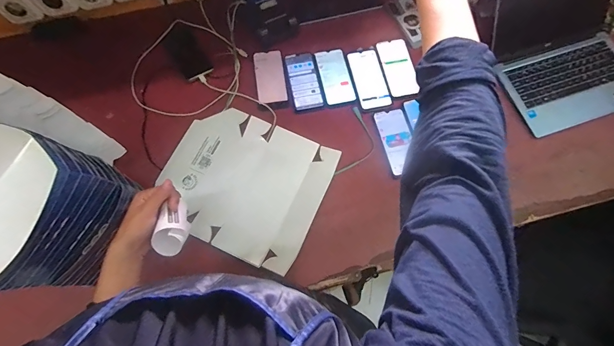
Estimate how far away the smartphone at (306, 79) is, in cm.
80.5
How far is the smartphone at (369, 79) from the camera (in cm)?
80.3
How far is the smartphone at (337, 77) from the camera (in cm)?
80.8
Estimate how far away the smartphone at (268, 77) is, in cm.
80.9
